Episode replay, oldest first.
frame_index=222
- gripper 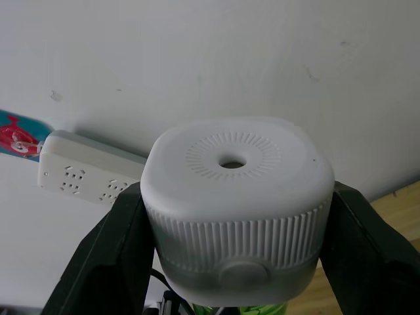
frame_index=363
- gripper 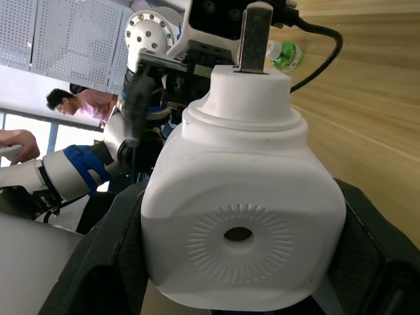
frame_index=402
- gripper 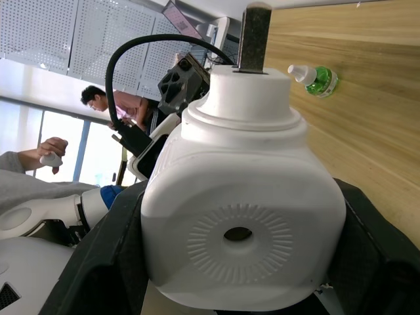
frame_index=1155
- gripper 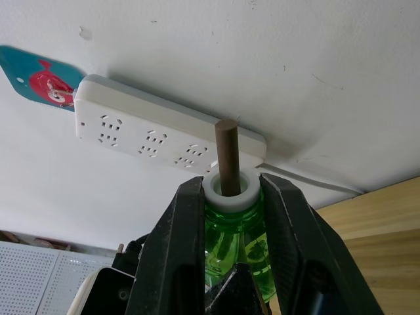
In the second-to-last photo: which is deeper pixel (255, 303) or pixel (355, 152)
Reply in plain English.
Of pixel (255, 303) and pixel (355, 152), the camera is farther from pixel (355, 152).

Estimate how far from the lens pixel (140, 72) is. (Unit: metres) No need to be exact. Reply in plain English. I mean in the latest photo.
The depth of pixel (140, 72) is 0.22 m.

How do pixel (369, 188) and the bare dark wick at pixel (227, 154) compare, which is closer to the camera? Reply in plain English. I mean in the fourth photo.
In the depth comparison of pixel (369, 188) and the bare dark wick at pixel (227, 154), the closer one is the bare dark wick at pixel (227, 154).

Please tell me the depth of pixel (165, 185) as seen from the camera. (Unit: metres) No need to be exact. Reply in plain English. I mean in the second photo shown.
Pixel (165, 185) appears at a camera distance of 0.06 m.

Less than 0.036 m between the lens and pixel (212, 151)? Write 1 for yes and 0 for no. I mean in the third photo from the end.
0

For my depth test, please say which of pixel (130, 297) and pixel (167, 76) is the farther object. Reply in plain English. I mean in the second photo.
Of pixel (130, 297) and pixel (167, 76), the one with the larger depth is pixel (167, 76).

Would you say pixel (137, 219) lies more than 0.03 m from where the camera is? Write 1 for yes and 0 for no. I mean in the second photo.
1

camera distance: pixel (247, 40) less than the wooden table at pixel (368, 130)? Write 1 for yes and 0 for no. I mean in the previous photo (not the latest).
1

